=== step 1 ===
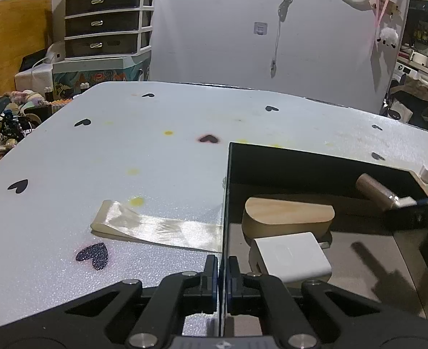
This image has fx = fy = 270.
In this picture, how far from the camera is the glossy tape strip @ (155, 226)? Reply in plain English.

The glossy tape strip @ (155, 226) has a depth from the camera of 236 millimetres.

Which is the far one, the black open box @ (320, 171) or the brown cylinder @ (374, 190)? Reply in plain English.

Between the black open box @ (320, 171) and the brown cylinder @ (374, 190), the one lying at greater depth is the black open box.

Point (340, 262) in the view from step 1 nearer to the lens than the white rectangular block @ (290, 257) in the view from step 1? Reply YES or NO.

NO

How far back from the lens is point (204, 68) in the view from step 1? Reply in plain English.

The distance between the lens and point (204, 68) in the view from step 1 is 1159 millimetres.

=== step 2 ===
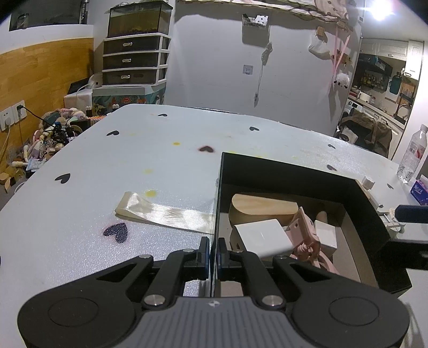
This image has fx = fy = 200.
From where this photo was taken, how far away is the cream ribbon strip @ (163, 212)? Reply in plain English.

The distance between the camera and the cream ribbon strip @ (163, 212) comes out to 235 millimetres.

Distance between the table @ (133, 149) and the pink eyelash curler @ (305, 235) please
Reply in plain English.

From the table @ (133, 149) to the pink eyelash curler @ (305, 235) it is 315 millimetres.

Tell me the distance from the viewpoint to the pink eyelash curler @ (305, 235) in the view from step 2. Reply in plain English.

The distance between the lens and the pink eyelash curler @ (305, 235) in the view from step 2 is 191 millimetres.

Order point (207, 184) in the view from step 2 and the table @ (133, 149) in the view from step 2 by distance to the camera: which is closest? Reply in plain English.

Comparing point (207, 184) in the view from step 2 with the table @ (133, 149) in the view from step 2, the nearer to the camera is point (207, 184) in the view from step 2.

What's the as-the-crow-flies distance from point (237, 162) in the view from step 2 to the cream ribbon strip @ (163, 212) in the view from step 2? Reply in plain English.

Between point (237, 162) in the view from step 2 and the cream ribbon strip @ (163, 212) in the view from step 2, the distance is 106 millimetres.

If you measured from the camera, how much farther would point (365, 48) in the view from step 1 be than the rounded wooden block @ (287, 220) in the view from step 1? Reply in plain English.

From the camera, point (365, 48) in the view from step 1 is more distant than the rounded wooden block @ (287, 220) in the view from step 1 by 776 millimetres.

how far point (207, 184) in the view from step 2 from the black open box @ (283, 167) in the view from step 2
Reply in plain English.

The real-world distance between point (207, 184) in the view from step 2 and the black open box @ (283, 167) in the view from step 2 is approximately 112 millimetres.

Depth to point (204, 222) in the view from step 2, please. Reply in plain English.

Measured from the camera, point (204, 222) in the view from step 2 is 233 millimetres away.

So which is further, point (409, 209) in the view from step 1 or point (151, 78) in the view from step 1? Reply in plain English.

Of point (409, 209) in the view from step 1 and point (151, 78) in the view from step 1, the camera is farther from point (151, 78) in the view from step 1.

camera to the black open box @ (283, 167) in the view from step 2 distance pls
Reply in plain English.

From where the picture was taken, the black open box @ (283, 167) in the view from step 2 is about 234 millimetres away.

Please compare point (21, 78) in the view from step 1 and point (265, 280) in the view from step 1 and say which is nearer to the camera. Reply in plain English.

Looking at point (21, 78) in the view from step 1 and point (265, 280) in the view from step 1, what sits nearer the lens is point (265, 280) in the view from step 1.

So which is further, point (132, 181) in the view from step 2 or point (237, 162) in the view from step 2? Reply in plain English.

Measured from the camera, the farther of point (132, 181) in the view from step 2 and point (237, 162) in the view from step 2 is point (132, 181) in the view from step 2.

